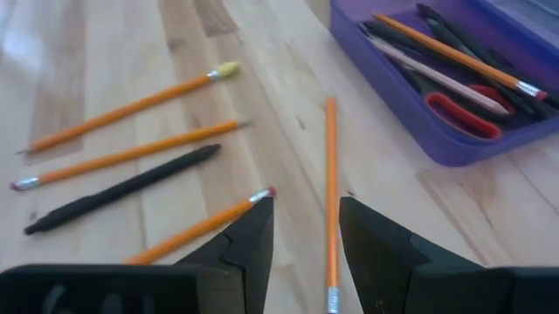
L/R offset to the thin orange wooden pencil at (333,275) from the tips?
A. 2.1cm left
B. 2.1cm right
B. 2.1cm right
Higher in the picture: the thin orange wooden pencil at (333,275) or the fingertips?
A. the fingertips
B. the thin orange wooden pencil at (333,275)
A. the fingertips
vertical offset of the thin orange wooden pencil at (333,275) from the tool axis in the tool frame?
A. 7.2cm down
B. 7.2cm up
A. 7.2cm down
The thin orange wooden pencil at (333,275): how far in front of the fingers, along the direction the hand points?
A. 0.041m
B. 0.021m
A. 0.041m
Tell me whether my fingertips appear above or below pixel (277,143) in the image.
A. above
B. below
B. below
